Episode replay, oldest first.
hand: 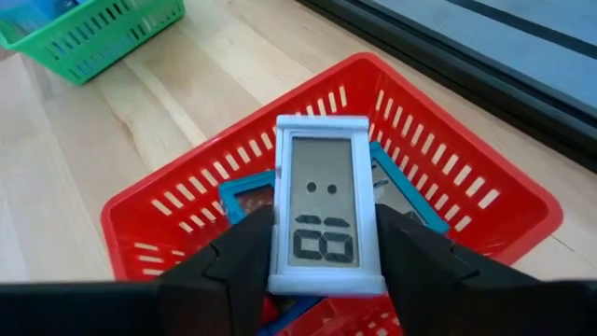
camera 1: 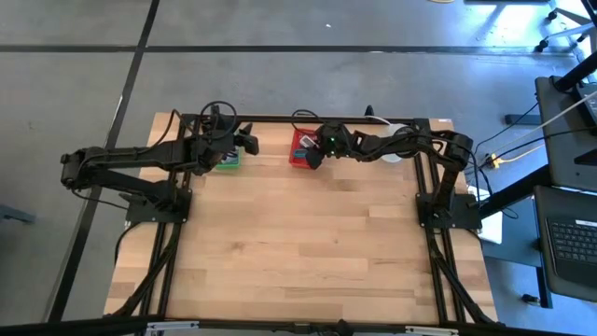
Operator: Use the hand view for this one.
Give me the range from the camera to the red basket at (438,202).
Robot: 15.5 centimeters
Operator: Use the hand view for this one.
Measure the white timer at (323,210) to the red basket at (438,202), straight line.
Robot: 8.4 centimeters
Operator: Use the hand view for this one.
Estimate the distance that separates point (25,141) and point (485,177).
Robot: 33.3 centimeters
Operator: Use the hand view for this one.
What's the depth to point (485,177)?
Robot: 12.2 centimeters
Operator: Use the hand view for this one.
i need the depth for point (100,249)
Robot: 19.1 centimeters
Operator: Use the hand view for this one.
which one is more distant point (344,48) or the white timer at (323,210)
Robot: Point (344,48)
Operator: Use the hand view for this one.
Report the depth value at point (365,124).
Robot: 11.2 centimeters
